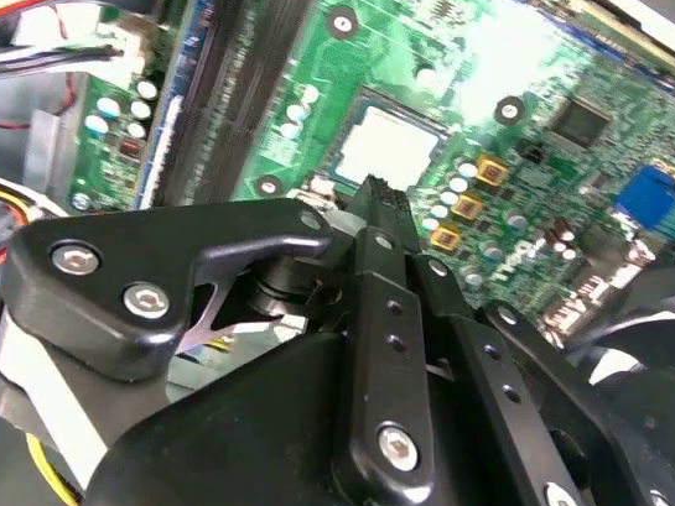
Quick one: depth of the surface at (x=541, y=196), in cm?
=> 21.9 cm
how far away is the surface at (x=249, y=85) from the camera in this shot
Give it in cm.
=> 19.1 cm
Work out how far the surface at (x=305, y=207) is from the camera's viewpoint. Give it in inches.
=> 4.6 in
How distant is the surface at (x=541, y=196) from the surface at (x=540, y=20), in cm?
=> 7.5 cm
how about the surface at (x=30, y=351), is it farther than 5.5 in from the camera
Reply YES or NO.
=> NO
